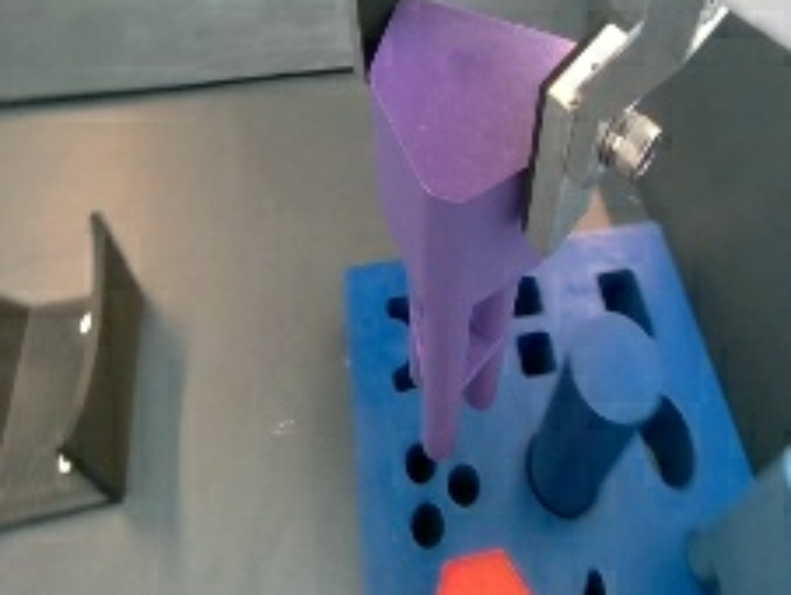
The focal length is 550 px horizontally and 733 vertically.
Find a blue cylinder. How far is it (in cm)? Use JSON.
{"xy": [610, 376], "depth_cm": 23.3}
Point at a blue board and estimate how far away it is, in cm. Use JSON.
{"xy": [418, 516], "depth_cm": 30.9}
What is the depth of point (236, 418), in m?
0.371
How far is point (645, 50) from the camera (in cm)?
9.6
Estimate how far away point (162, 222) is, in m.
0.442
